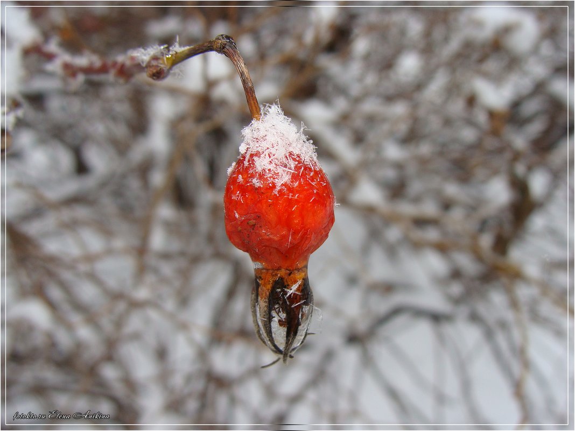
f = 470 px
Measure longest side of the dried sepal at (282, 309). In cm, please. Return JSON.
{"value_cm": 1.1}

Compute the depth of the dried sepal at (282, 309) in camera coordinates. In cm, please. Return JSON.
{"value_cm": 5.6}

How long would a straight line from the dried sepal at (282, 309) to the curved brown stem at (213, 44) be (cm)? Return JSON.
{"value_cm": 3.2}

